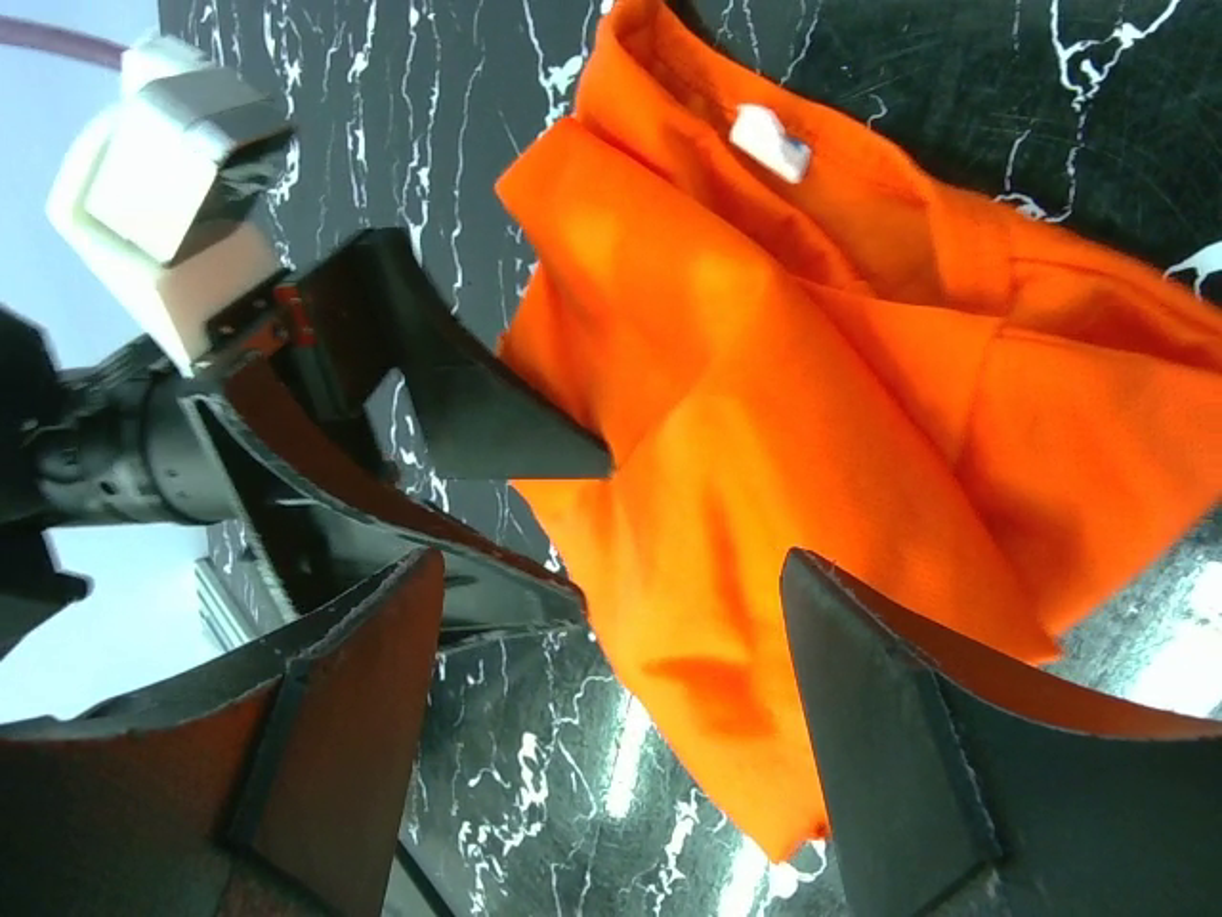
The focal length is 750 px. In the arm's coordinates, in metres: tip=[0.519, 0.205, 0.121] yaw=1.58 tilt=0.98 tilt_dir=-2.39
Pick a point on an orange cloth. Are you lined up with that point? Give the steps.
Orange cloth: at (867, 367)
Spot straight below the gripper: (793, 500)
Error right in the picture ≈ 0.009 m
Error up in the picture ≈ 0.034 m
Picture right, in the arm's axes = (cos(yaw), sin(yaw)) = (cos(1.58), sin(1.58)) = (-0.009, 1.000)
Picture up, in the arm's axes = (-sin(yaw), cos(yaw)) = (-1.000, -0.009)
Move = error right × picture right + error up × picture up = 0.009 × (-0.009, 1.000) + 0.034 × (-1.000, -0.009) = (-0.034, 0.009) m
New position = tip + move = (0.519, 0.205) + (-0.034, 0.009) = (0.485, 0.214) m
Length of the move = √((-0.034)² + 0.009²) = 0.035 m
Lined up (within 0.02 m)? 0.035 ≥ 0.02, so no
